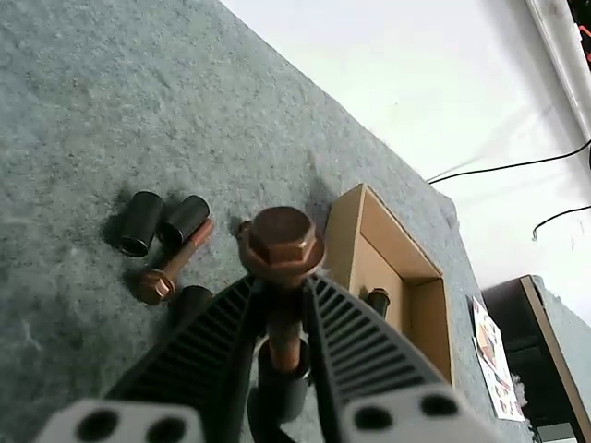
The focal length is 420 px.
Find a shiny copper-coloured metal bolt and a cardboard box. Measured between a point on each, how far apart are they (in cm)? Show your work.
Shiny copper-coloured metal bolt: pixel (157, 285), depth ≈ 20.6 cm
Cardboard box: pixel (372, 253), depth ≈ 43.2 cm
Offset in the image plane ≈ 14.8 cm
Depth offset = 43.2 − 20.6 = 22.6 cm
Distance = √(offset in the image plane² + depth offset²) = √(14.8² + 22.6²) = 27.0 cm
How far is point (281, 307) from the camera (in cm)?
12.1
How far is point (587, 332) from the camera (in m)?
1.365
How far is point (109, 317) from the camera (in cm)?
19.5
